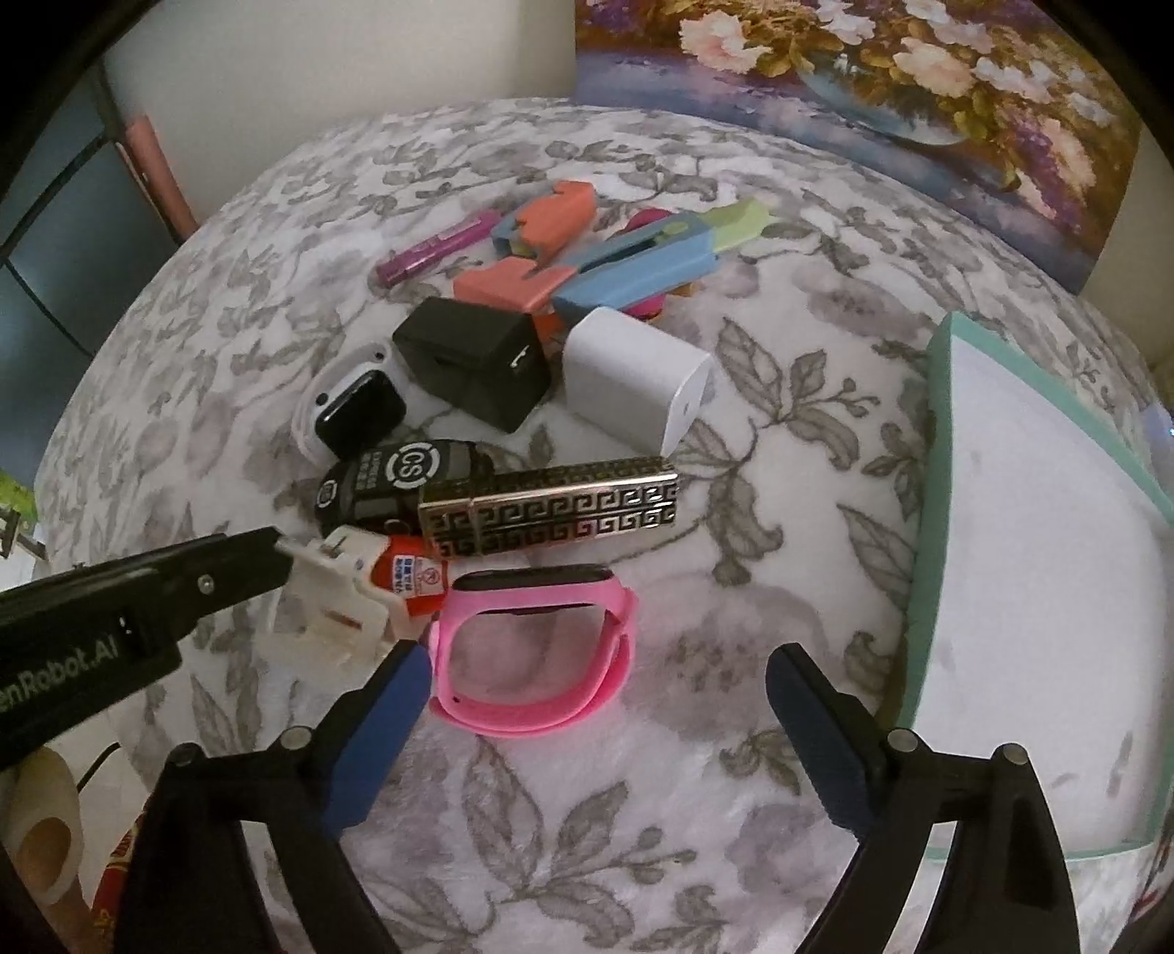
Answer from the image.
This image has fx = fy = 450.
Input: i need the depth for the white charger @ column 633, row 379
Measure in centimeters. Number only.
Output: 13.3
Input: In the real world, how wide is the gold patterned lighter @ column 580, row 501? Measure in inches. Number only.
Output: 0.9
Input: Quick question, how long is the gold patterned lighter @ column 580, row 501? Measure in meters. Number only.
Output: 0.079
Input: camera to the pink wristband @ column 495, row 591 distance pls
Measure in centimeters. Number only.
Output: 11.6
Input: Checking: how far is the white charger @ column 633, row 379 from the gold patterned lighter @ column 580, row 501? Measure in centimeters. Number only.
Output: 4.1
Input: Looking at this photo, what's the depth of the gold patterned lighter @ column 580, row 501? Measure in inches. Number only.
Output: 5.3
